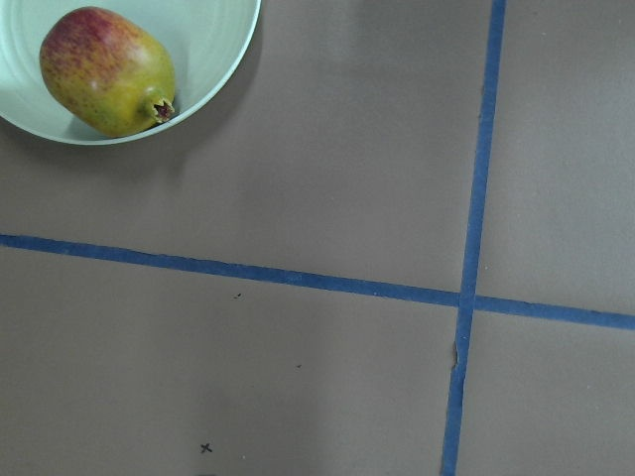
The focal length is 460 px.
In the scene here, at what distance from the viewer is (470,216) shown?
32.5 cm

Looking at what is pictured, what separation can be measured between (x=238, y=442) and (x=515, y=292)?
22.1cm

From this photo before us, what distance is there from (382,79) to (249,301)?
0.188 metres

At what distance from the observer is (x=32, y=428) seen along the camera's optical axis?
1.077 ft

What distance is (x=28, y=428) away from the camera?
0.329 metres

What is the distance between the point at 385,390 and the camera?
0.320 metres

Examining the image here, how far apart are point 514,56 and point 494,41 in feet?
0.059

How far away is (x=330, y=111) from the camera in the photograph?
33.5cm

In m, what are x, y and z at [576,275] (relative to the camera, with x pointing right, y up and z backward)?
(0.180, -0.027, -0.320)

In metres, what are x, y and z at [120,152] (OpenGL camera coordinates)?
(-0.146, 0.062, -0.339)

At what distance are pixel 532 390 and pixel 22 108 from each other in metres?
0.406

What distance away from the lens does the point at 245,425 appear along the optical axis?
1.059ft

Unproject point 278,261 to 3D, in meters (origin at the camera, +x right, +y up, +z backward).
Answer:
(-0.029, -0.018, -0.329)

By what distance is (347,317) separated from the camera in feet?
1.065

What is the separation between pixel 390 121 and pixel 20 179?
10.91 inches

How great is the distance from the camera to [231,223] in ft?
1.090

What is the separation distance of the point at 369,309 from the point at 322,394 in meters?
0.067

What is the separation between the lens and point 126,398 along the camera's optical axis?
0.327m
